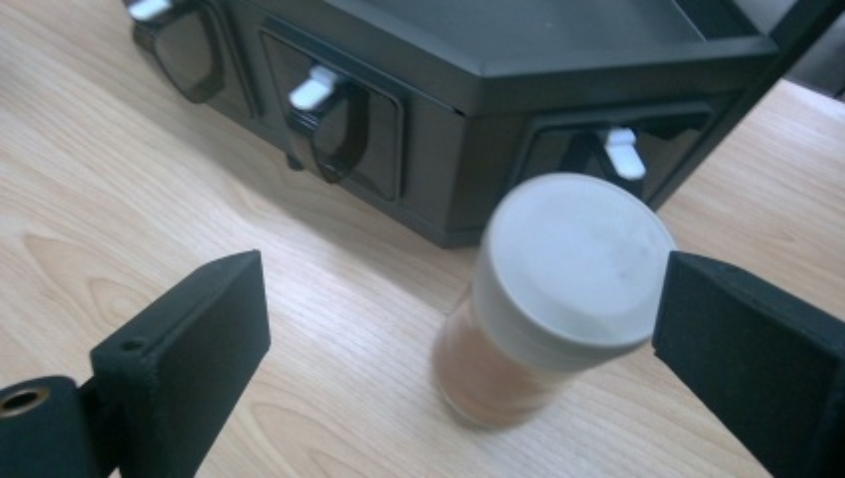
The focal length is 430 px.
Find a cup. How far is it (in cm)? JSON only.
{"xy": [555, 313], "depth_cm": 10.9}
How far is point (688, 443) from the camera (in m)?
0.221
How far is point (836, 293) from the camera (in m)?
0.272
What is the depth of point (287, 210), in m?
0.274
